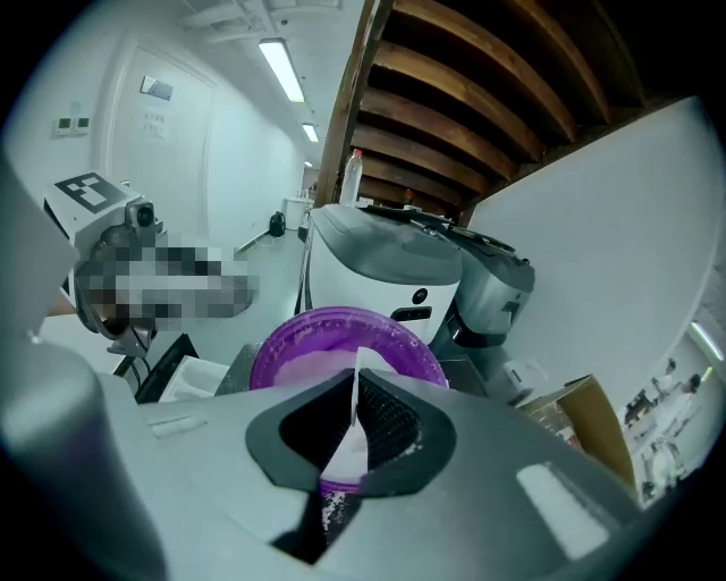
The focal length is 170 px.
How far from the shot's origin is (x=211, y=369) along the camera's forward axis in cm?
24.7

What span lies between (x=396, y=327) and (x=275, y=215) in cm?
407.8

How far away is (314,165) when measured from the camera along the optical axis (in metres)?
4.028

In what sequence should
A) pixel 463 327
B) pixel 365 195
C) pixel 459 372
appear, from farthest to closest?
pixel 365 195 → pixel 463 327 → pixel 459 372

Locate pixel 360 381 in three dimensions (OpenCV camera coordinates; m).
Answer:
(0.000, 0.061, 0.100)

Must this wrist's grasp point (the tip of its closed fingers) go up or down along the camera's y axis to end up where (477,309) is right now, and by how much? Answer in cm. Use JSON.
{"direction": "down", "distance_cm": 6.4}

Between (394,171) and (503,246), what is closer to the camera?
(503,246)

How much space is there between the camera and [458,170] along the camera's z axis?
1.062 meters

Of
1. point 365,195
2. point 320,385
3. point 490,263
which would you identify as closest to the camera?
point 320,385

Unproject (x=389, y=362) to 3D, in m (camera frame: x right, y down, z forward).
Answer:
(0.038, 0.098, 0.205)

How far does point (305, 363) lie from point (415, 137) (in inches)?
53.05

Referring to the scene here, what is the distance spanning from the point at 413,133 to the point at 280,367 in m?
1.297

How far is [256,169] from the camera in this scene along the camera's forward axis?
90.04 inches

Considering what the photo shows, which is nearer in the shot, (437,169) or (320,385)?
(320,385)

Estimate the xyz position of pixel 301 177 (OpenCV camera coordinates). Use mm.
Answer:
(-1609, -2962, 4136)

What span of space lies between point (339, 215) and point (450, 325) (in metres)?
0.767

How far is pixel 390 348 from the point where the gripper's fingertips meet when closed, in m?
0.107

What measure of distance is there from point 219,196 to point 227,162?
17.84 inches

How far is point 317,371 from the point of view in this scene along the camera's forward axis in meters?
0.188

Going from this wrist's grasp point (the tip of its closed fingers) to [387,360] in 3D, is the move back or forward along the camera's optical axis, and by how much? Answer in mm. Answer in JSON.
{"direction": "forward", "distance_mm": 101}

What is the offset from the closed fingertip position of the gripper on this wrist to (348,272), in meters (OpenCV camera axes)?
(-0.019, -0.082, 0.295)

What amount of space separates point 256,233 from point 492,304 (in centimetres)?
362.8

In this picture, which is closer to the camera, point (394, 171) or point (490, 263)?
point (490, 263)

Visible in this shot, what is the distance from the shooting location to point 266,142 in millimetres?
2195

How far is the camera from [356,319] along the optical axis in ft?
0.659

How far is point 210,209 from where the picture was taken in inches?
62.15

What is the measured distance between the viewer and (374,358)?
13.0 centimetres
